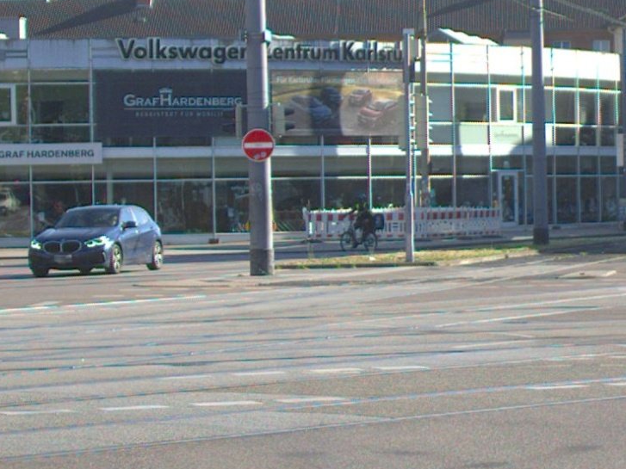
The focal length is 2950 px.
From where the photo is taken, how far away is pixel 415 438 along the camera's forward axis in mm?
18569

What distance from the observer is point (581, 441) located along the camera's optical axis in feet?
60.4

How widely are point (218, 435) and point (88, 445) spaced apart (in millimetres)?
1037

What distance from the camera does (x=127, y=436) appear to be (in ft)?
61.4

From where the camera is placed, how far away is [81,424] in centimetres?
1980

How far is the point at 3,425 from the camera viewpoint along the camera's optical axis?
19.8 meters

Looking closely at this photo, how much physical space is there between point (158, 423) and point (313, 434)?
49.7 inches

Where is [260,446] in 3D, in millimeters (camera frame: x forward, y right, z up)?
(18171, -321, -1297)

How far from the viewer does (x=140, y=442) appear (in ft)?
59.9

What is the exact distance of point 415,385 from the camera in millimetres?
23502

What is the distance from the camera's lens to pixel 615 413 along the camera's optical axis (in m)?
20.4

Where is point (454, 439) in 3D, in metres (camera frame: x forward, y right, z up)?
(18.72, 0.90, -1.29)

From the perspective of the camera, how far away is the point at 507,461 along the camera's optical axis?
1731 centimetres

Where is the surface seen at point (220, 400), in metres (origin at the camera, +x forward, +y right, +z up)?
(21.95, -0.69, -1.23)
